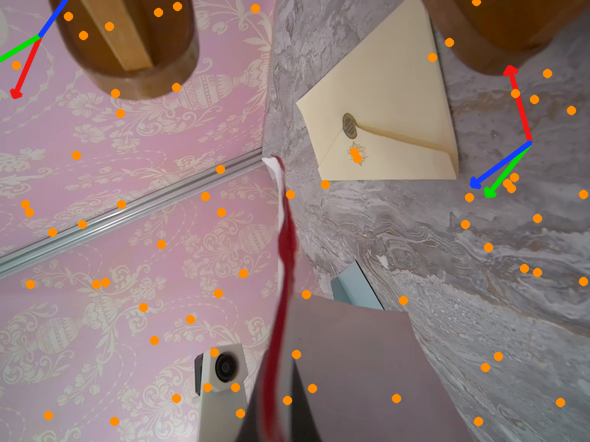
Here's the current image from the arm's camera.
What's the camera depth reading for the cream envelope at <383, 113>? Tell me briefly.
About 217 millimetres from the camera.

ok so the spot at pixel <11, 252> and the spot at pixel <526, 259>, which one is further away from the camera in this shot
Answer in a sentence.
That would be the spot at pixel <11, 252>.

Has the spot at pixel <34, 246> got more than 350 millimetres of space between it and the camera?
Yes

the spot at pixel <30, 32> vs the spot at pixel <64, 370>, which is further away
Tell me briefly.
The spot at pixel <64, 370>.

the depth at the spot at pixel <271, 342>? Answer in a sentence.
It's 98 millimetres away.

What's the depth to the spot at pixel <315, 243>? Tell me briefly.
Approximately 565 millimetres.

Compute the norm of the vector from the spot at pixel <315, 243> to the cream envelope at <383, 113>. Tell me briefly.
372 millimetres

